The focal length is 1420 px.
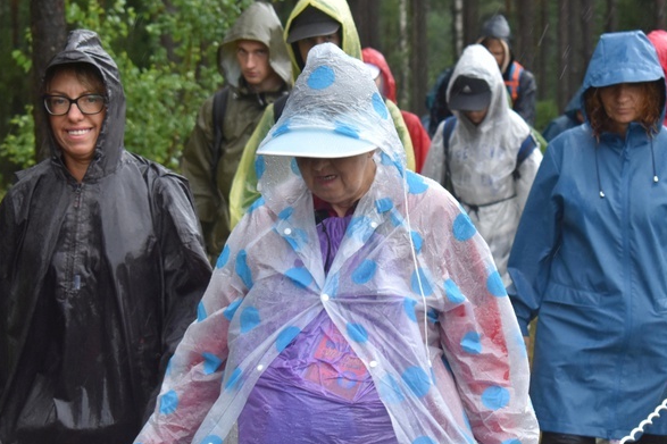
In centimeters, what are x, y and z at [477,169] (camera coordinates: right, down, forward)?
(81, -29, 796)

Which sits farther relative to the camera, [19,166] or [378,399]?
[19,166]

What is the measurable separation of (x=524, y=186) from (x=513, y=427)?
4.55 meters

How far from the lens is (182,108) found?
12.8m

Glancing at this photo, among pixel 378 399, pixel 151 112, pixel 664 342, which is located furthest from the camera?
pixel 151 112

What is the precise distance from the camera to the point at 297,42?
624 centimetres

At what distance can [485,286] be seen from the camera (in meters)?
3.45

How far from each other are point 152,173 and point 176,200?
14 centimetres

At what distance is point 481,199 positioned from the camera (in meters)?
7.98

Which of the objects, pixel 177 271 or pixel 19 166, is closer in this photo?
pixel 177 271

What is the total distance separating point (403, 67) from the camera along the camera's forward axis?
53033 mm

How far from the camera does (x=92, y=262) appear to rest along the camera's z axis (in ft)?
14.6

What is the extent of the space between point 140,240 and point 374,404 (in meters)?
1.47

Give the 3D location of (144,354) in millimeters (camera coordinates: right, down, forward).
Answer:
(-592, 418, 4481)

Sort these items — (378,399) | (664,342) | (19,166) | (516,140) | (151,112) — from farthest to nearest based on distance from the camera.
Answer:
(19,166)
(151,112)
(516,140)
(664,342)
(378,399)

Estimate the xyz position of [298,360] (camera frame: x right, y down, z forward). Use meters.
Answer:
(-0.08, 0.32, 3.28)

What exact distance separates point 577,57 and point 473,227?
40070 millimetres

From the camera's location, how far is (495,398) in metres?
3.42

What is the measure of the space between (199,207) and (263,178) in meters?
3.76

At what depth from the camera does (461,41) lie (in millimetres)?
45876

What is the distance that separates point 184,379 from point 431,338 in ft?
2.14

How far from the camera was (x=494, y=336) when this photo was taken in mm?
3459
